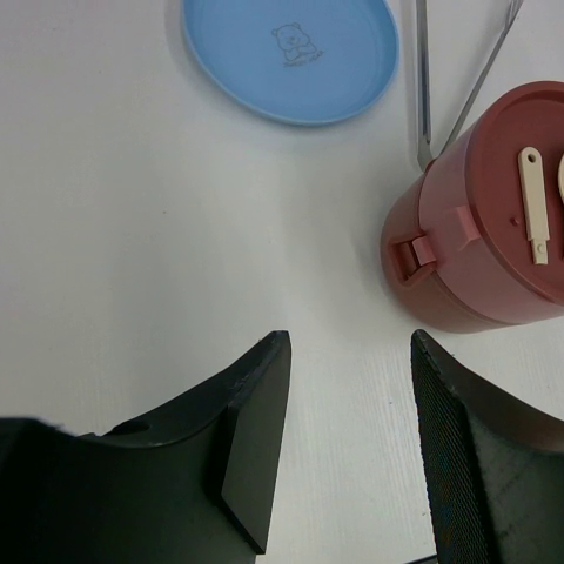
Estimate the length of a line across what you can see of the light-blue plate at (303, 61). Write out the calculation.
Real size ~ 18.6 cm
Opposite edges: (199, 62), (396, 62)
Apparent size = 396 - 199 = 197 px
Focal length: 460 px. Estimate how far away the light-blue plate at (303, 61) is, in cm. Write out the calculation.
Depth = focal length * real size / apparent size = 460 * 18.6 / 197 = 43.4 cm
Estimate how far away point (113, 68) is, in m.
0.381
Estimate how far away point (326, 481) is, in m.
0.357
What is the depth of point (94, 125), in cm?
36.7
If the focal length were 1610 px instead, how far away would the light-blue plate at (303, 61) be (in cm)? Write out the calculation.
Depth = focal length * real size / apparent size = 1610 * 18.6 / 197 = 152.0 cm
